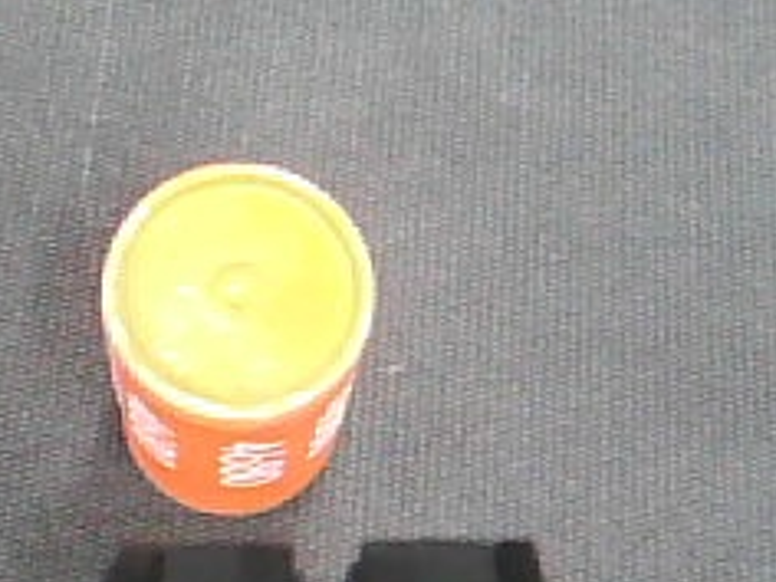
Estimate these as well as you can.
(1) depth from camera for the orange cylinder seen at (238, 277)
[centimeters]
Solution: Looks like 26.9 centimeters.
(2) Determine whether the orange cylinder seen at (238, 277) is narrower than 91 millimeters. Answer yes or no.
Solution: yes
